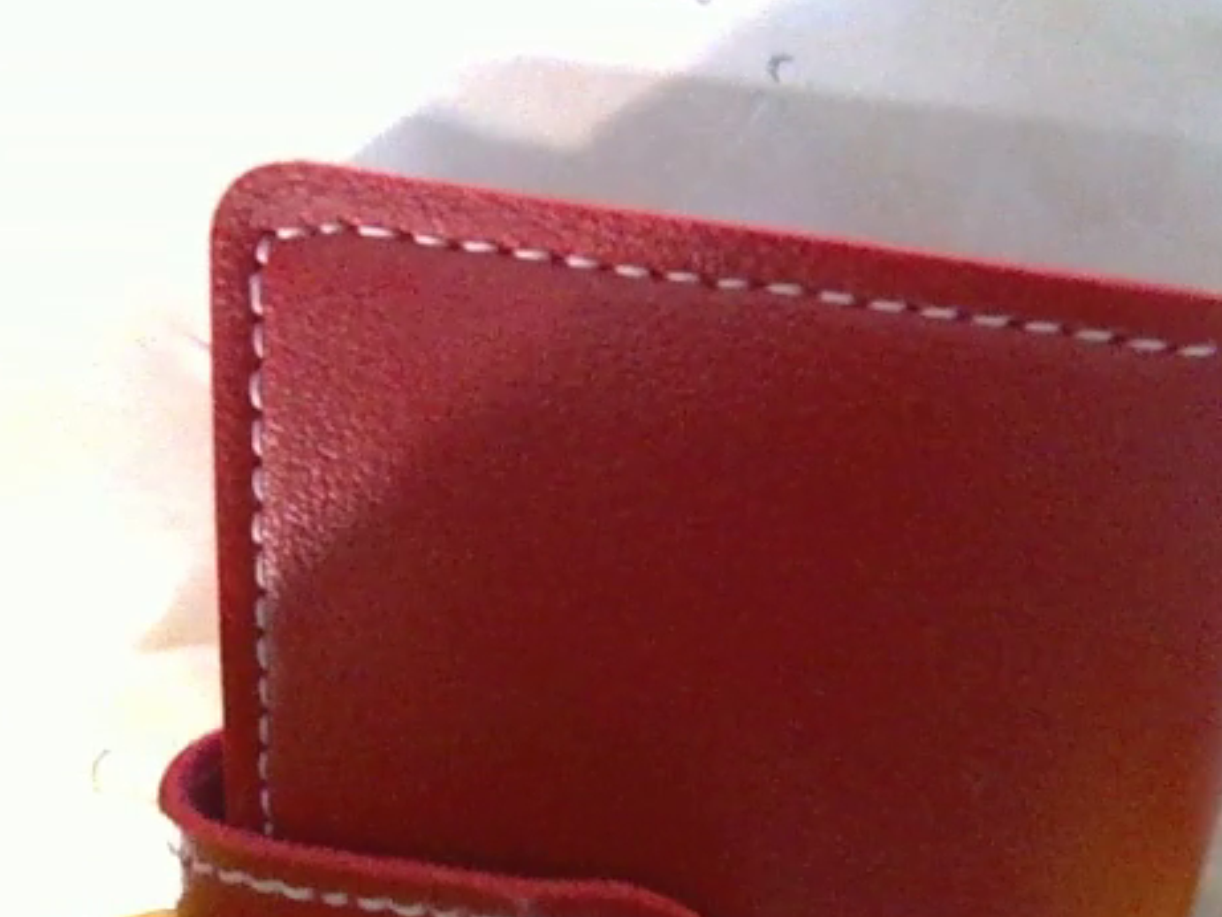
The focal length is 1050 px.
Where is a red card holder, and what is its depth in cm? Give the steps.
Pixel: (751, 624)
Edges: (223, 670), (1212, 814)
Size in the image = sqrt((1212 - 223)^2 + (814 - 670)^2) = 999 px
Actual size ≈ 6.7 cm
Depth = focal length * actual size / size in the image = 1050 * 6.7 / 999 = 7.0 cm
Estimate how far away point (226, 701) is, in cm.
7.0
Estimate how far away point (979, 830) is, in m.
0.07
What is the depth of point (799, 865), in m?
0.07
